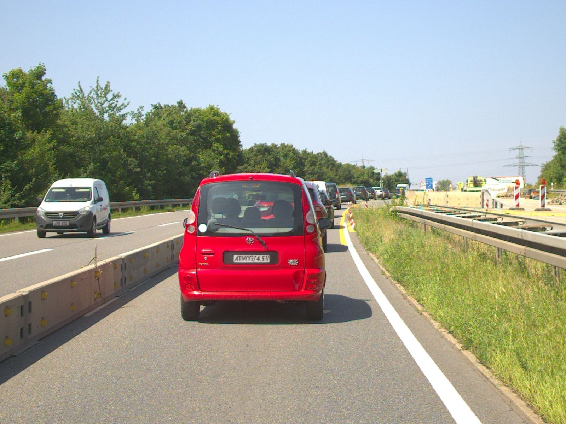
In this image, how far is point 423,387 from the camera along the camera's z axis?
9.32 m

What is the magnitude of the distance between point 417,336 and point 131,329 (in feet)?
9.98

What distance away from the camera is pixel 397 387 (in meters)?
9.23

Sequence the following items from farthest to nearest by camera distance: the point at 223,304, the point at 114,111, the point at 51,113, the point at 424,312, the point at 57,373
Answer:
the point at 114,111, the point at 51,113, the point at 424,312, the point at 223,304, the point at 57,373

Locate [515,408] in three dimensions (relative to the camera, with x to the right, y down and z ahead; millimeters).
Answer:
(1592, 1343, 8313)

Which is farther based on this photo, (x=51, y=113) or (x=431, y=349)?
(x=51, y=113)

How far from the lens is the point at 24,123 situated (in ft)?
181

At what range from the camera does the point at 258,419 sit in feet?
26.3

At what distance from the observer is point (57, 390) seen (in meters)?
8.96

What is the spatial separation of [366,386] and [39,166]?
47.4 metres

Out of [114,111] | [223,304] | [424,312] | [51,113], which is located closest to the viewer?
[223,304]

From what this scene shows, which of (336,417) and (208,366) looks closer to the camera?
(336,417)

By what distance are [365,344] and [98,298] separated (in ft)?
13.2

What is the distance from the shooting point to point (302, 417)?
8.09 meters

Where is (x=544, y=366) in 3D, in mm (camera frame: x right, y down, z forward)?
(1842, 1078, 8526)

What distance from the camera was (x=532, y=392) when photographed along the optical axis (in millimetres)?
8072

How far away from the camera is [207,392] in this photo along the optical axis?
8.88 m

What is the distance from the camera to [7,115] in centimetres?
5410

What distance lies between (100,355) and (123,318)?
3082 mm

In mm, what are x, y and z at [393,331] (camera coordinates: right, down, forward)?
(1173, 1263, 12823)

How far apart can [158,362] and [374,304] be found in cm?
562

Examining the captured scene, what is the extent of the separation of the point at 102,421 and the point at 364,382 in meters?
2.43

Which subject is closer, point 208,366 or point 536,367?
point 536,367
